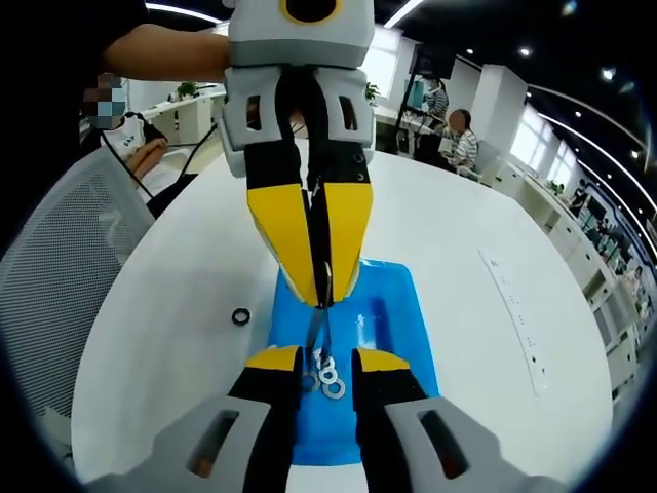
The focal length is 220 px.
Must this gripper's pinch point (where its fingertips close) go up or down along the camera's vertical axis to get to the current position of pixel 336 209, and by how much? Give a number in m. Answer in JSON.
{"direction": "up", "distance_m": 0.078}

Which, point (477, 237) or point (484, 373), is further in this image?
point (477, 237)

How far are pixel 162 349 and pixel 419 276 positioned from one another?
1.028 ft

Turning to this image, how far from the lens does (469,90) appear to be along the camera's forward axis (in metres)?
2.690

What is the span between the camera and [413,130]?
69.09 inches

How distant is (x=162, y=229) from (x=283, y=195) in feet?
0.960

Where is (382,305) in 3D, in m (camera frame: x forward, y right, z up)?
(0.224, 0.056, -0.059)

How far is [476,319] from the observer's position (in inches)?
9.12

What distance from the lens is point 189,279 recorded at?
209 millimetres

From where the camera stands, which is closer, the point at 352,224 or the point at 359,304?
the point at 352,224

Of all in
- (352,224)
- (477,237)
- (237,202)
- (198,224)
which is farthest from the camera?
(477,237)

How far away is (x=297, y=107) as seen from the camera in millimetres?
114

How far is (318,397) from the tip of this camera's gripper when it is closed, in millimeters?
65

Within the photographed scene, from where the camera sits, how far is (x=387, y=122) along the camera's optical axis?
1714 millimetres

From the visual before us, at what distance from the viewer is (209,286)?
210 millimetres

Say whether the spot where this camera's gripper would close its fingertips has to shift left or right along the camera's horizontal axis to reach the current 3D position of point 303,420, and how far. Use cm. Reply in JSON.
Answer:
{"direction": "left", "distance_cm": 2.5}

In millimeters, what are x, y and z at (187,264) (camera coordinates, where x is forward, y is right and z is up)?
(222, -173, -16)

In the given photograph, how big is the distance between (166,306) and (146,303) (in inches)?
1.21

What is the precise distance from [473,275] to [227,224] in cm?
38.7

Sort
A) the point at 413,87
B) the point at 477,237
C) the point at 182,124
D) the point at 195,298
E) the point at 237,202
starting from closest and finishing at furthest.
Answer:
1. the point at 195,298
2. the point at 237,202
3. the point at 477,237
4. the point at 413,87
5. the point at 182,124

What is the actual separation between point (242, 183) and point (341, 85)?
32.9 centimetres

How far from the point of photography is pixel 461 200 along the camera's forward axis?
0.508 meters

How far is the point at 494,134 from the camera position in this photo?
2.686 meters

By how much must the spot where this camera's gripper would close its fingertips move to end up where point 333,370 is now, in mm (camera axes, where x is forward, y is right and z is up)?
(41, -1, -40)

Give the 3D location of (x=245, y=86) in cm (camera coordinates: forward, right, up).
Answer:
(8.2, -4.3, 8.4)

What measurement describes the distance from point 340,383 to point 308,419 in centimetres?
4.2

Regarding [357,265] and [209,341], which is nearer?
[357,265]
